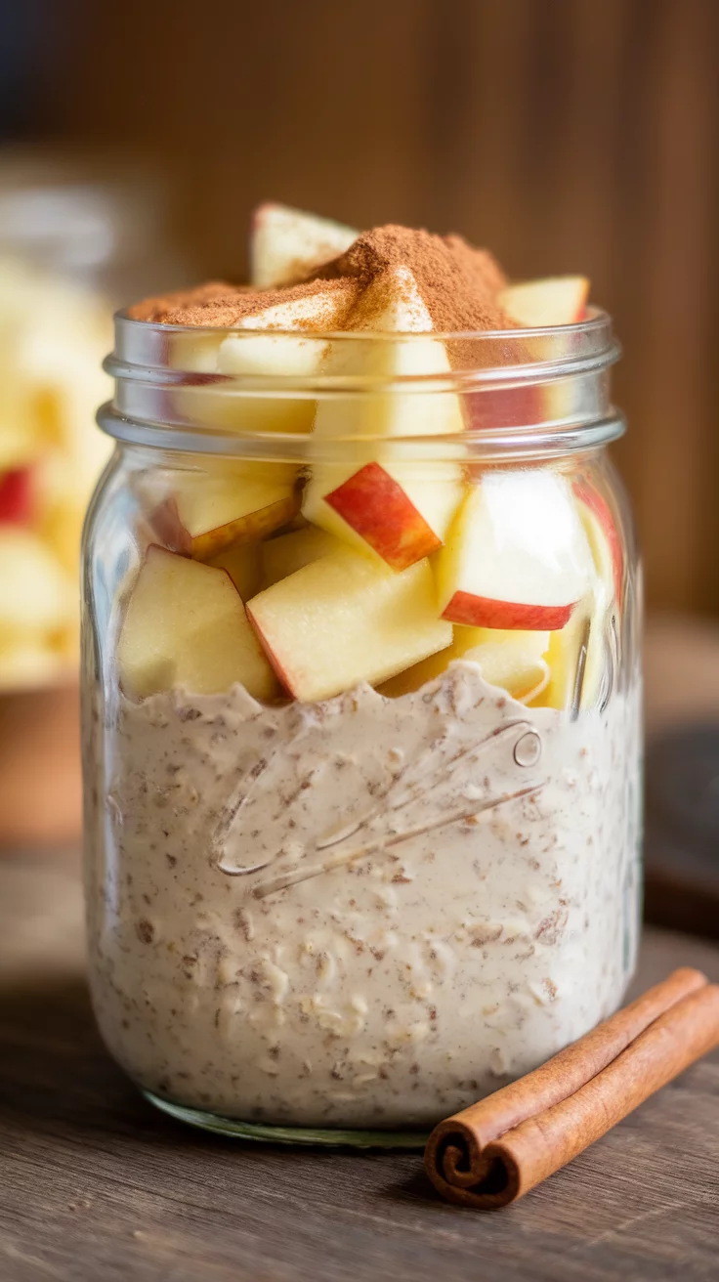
<question>will need to grip the rolled cinnamon stick bark, how wide is it
Answer in meters.</question>
<answer>Close to 0.014 meters.</answer>
<question>The apple slice at (377, 423) — depth in meters?</question>
<answer>About 0.339 meters from the camera.</answer>
<question>The apple slice at (377, 423) — how wide is it in reality in meters?</question>
<answer>0.021 meters wide.</answer>
<question>Tell me the distance between the camera and the rolled cinnamon stick bark. Answer in meters.</question>
<answer>0.352 meters from the camera.</answer>
